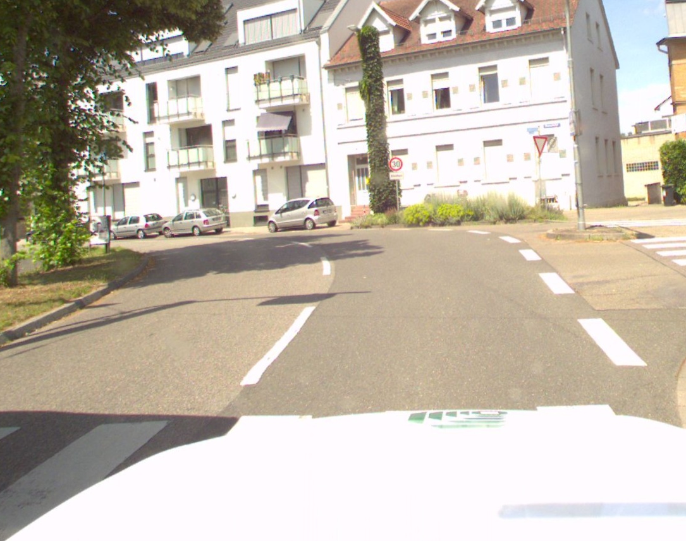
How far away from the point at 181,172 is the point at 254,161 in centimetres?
571

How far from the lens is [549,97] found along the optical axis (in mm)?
26772

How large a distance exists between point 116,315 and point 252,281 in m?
2.60

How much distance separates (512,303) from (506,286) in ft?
3.55

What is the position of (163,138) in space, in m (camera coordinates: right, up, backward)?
(-11.07, 8.37, -40.61)

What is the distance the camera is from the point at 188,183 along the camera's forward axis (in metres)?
39.8

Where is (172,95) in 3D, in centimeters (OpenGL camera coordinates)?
(-1055, 1107, -4015)

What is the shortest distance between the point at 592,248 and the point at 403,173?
15.1 meters

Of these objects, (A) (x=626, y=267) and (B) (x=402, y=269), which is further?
(B) (x=402, y=269)

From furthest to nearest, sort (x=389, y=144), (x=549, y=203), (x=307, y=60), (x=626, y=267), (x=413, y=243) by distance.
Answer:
(x=307, y=60) → (x=389, y=144) → (x=549, y=203) → (x=413, y=243) → (x=626, y=267)

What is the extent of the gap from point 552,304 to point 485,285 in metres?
1.60

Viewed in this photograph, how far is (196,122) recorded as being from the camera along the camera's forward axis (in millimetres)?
38796

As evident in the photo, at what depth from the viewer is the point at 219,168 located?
125 ft

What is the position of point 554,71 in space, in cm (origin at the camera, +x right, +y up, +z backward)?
(976, 899, -2631)

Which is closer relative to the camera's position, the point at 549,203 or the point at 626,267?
the point at 626,267

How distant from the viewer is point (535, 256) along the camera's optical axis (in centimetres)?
1060

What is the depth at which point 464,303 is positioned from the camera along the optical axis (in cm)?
723

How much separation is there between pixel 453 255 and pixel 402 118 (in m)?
20.9

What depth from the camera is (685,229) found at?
42.6 feet

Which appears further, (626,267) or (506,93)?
(506,93)

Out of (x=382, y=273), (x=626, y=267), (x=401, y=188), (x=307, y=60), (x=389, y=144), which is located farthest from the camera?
(x=307, y=60)

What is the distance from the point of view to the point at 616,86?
3439 cm

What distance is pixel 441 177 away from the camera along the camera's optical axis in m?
30.4
